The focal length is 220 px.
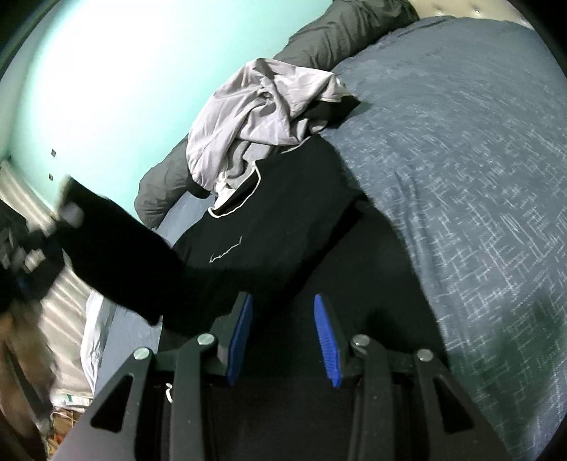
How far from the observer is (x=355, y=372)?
0.207 feet

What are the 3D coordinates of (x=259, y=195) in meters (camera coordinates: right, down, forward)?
(-0.039, -0.080, 0.373)

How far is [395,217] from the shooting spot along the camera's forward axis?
0.181 meters

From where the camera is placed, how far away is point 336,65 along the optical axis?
1.973 feet

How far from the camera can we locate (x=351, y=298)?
16.2 centimetres

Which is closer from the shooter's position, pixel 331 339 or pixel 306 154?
pixel 331 339

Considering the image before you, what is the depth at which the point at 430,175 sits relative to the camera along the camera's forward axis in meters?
0.172

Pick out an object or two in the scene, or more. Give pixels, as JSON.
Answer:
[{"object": "turquoise wall", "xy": [106, 71]}]

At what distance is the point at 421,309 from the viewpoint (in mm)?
121

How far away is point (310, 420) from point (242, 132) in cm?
50.1

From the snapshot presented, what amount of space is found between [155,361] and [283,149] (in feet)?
1.460

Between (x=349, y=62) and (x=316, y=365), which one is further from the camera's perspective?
(x=349, y=62)

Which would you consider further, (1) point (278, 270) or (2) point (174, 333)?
(2) point (174, 333)

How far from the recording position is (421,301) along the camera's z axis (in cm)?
12.4

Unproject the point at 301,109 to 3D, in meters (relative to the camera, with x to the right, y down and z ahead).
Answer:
(0.037, -0.244, 0.349)

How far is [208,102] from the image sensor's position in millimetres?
449

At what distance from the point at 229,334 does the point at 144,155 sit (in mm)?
1513

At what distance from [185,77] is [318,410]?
134.0cm
